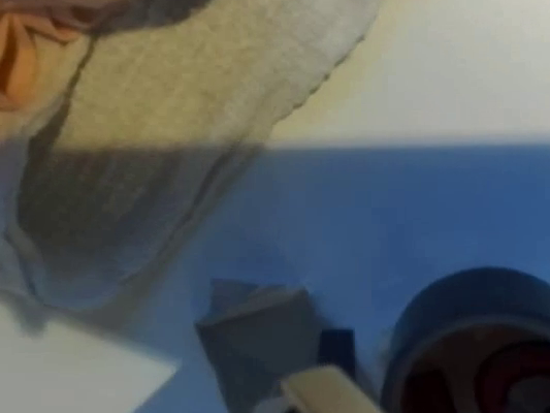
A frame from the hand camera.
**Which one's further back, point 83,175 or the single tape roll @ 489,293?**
point 83,175

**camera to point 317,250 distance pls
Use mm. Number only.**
183

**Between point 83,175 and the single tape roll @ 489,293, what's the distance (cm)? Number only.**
9.9

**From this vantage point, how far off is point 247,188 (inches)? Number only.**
7.2

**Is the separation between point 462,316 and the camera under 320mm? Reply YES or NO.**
YES.

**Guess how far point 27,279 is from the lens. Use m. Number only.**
0.174

